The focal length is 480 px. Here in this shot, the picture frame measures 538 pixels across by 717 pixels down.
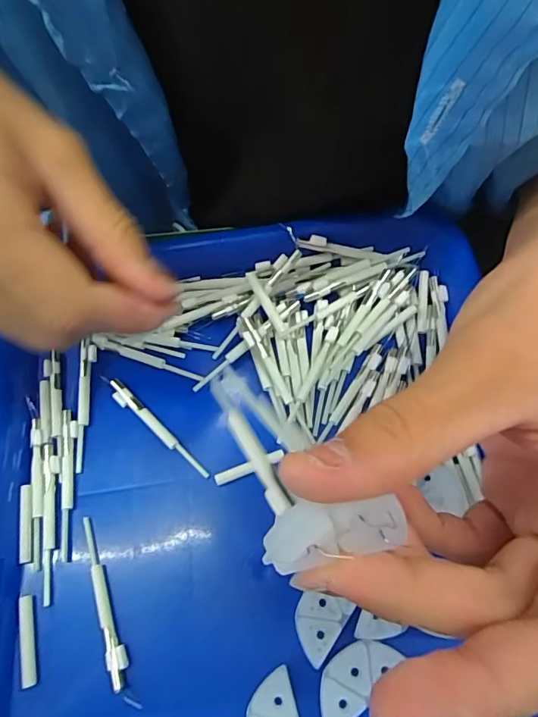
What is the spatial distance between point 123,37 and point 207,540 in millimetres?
211

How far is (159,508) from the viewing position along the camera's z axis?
22.0cm

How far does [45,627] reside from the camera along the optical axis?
7.96 inches

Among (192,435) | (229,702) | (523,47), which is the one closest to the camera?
(523,47)

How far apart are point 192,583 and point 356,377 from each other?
0.397ft

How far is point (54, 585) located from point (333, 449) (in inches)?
6.57

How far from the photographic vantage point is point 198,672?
19.1 cm

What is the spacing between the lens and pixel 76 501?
223 millimetres

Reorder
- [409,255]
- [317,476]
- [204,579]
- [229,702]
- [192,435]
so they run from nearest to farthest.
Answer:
[317,476]
[229,702]
[204,579]
[192,435]
[409,255]

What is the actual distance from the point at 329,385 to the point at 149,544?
0.366 ft

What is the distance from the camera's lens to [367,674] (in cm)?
18.3

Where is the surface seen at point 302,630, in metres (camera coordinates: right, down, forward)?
(0.014, 0.110, 0.193)

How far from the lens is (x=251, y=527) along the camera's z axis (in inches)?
8.40

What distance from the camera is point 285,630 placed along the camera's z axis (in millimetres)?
194

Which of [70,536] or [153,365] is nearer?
[70,536]

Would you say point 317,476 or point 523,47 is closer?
point 317,476

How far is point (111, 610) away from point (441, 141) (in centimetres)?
22.3

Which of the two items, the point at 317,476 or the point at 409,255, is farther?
the point at 409,255

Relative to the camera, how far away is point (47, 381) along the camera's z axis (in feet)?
0.807

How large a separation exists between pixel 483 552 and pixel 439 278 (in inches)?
5.59

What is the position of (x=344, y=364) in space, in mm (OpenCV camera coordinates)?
(38, 3, 240)

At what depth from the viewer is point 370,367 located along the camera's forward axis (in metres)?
0.238

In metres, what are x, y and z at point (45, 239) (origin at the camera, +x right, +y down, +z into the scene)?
(-0.071, -0.038, 0.151)
